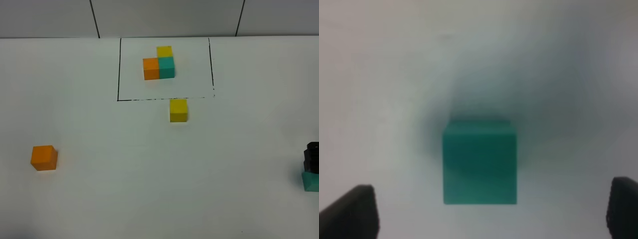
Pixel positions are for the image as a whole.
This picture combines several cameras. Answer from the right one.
Q: Identify the one closer to the camera: the point at 352,161 or the small matte teal cube seen at 479,164.
A: The small matte teal cube seen at 479,164
Q: Now find how far the point at 352,161 is from the small matte teal cube seen at 479,164.
A: 3.2 in
Q: Is it the point at 341,198 or the point at 527,153 that's farther from the camera?
A: The point at 527,153
Q: Let me know the depth of the point at 556,170.
A: 7.2 in
